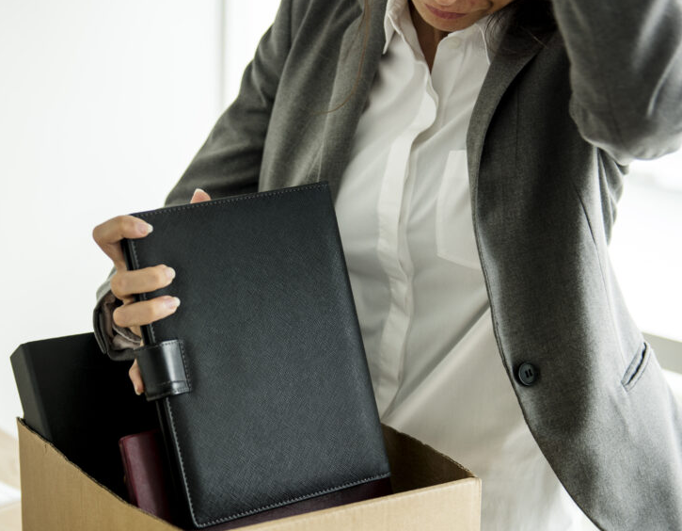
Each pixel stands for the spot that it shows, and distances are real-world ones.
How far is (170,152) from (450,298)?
181 cm

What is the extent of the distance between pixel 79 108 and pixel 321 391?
186 cm

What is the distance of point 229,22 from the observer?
274 cm

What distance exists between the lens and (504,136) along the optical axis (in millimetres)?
961

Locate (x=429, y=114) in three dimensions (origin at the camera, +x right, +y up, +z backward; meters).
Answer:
(0.10, 0.17, -1.06)

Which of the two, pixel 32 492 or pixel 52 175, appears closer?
pixel 32 492

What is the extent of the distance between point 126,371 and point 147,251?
0.24m

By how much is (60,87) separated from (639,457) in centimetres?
192

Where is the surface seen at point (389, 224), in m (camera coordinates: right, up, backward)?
(0.06, 0.05, -1.07)

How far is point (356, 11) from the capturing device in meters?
1.17

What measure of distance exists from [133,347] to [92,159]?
1719mm

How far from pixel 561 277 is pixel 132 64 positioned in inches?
75.7

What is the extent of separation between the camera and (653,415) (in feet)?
3.31

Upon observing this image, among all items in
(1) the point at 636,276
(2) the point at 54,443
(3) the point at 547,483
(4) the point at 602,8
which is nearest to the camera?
(4) the point at 602,8

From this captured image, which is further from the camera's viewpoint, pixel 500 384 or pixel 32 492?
pixel 500 384

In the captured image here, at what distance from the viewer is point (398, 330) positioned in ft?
3.57

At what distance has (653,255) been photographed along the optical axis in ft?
6.09

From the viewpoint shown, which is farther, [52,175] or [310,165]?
[52,175]

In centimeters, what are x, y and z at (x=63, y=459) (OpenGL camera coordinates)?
(-23, -16, -77)

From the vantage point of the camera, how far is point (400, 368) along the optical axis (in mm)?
1094

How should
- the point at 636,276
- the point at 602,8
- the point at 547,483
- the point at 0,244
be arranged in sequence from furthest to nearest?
1. the point at 0,244
2. the point at 636,276
3. the point at 547,483
4. the point at 602,8

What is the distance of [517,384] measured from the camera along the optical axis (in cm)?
94

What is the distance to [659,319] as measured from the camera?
1.83 meters
